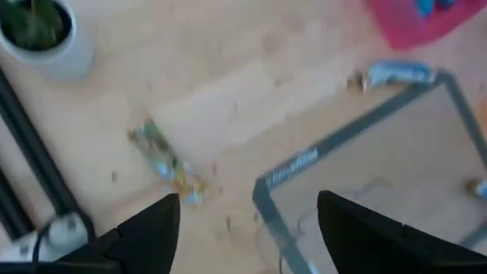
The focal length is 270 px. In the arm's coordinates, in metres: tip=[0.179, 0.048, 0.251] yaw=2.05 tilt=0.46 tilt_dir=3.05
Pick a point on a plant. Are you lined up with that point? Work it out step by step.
Plant: at (36, 33)
Going straight down, the gripper lands at: (181, 175)
Error right in the image ≈ -0.147 m
Error up in the image ≈ 0.143 m
Image right, in the arm's axes = (cos(yaw), sin(yaw)) = (cos(2.05), sin(2.05)) = (-0.461, 0.887)
Image up, in the arm's axes = (-sin(yaw), cos(yaw)) = (-0.887, -0.461)
Move = error right × image right + error up × image up = -0.147 × (-0.461, 0.887) + 0.143 × (-0.887, -0.461) = (-0.059, -0.196) m
New position = tip + move = (0.179, 0.048) + (-0.059, -0.196) = (0.120, -0.148) m
Length of the move = √((-0.059)² + (-0.196)²) = 0.205 m
Lined up (within 0.02 m)? 0.205 ≥ 0.02, so no
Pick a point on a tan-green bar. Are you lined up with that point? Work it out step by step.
Tan-green bar: at (164, 163)
Going straight down, the gripper lands at: (181, 175)
Error right in the image ≈ -0.020 m
Error up in the image ≈ 0.015 m
Image right, in the arm's axes = (cos(yaw), sin(yaw)) = (cos(2.05), sin(2.05)) = (-0.461, 0.887)
Image up, in the arm's axes = (-sin(yaw), cos(yaw)) = (-0.887, -0.461)
Move = error right × image right + error up × image up = -0.020 × (-0.461, 0.887) + 0.015 × (-0.887, -0.461) = (-0.004, -0.025) m
New position = tip + move = (0.179, 0.048) + (-0.004, -0.025) = (0.175, 0.023) m
Length of the move = √((-0.004)² + (-0.025)²) = 0.025 m
Lined up (within 0.02 m)? 0.025 ≥ 0.02, so no
